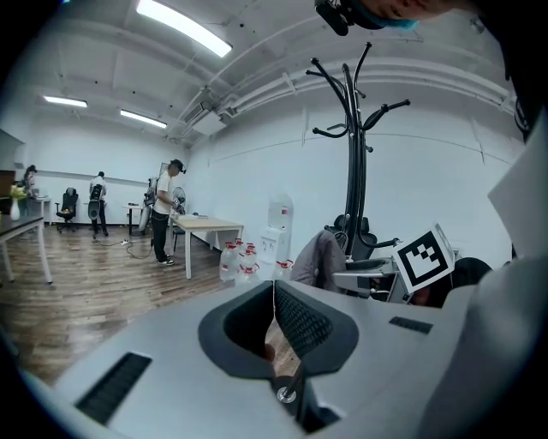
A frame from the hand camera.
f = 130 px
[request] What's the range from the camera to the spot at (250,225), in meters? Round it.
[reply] 2.26 m.
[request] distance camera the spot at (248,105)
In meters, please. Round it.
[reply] 1.82 m.
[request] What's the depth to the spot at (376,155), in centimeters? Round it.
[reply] 120 cm.
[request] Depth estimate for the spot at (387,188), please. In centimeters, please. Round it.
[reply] 114 cm.
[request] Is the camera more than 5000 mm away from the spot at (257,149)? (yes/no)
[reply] No.
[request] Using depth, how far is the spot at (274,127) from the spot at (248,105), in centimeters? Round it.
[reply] 59 cm.
